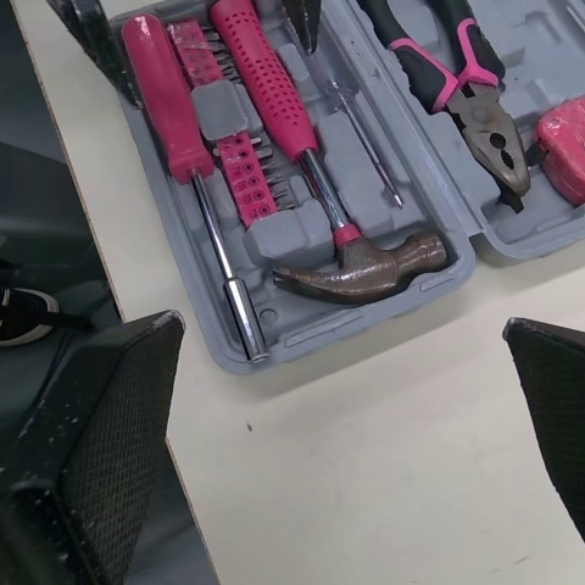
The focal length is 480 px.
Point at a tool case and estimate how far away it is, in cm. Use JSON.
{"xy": [563, 49], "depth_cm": 25.2}
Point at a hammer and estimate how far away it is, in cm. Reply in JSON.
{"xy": [372, 274], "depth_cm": 20.5}
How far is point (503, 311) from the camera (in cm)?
21.7
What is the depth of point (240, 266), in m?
0.216
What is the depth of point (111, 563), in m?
0.066
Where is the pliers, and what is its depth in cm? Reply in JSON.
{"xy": [469, 94], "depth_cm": 24.0}
